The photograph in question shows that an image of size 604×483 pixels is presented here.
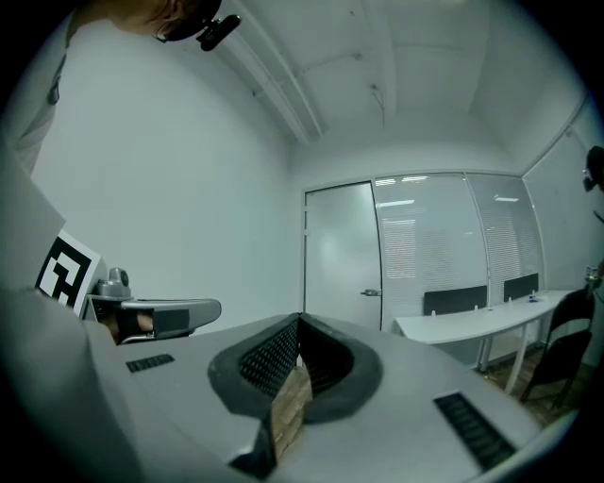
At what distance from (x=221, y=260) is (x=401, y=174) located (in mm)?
2119

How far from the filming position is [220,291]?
967 mm

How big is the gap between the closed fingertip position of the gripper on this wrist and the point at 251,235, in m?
1.329

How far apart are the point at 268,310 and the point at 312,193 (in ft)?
5.202

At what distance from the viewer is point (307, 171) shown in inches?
79.16

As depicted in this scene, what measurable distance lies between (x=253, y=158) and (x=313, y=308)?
187.4 cm

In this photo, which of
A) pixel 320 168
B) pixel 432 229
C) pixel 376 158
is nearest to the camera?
pixel 432 229

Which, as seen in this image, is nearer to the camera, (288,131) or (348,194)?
(348,194)

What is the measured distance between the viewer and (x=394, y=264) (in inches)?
52.49

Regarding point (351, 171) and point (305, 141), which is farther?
point (305, 141)

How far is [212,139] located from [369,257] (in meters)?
1.904

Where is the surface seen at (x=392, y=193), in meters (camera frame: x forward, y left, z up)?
(1.468, -1.065, 0.566)

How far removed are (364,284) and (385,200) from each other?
3.260ft

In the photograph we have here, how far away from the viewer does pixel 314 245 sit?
176.4 cm

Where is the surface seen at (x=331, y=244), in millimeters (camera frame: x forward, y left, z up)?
(1674, -358, -37)

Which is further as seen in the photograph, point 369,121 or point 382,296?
point 369,121

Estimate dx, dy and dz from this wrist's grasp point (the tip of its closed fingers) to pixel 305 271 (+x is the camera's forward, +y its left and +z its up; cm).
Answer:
(163.8, -5.1, -31.4)

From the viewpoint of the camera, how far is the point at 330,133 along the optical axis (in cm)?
198.8

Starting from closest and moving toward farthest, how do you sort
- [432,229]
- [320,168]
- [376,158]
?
[432,229], [376,158], [320,168]

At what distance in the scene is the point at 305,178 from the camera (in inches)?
78.43

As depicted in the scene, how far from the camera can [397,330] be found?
1148 mm

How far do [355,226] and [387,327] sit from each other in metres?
1.170

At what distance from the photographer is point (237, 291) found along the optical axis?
3.649 ft

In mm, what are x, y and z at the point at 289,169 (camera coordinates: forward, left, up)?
(2166, 204, 1182)

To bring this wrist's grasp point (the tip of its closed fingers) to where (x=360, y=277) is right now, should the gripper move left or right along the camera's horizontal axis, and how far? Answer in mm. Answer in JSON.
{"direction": "right", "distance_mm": 644}

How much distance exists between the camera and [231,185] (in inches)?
45.02

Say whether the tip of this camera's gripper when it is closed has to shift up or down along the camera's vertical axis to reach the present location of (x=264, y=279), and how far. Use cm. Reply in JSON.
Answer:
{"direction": "down", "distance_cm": 34.7}
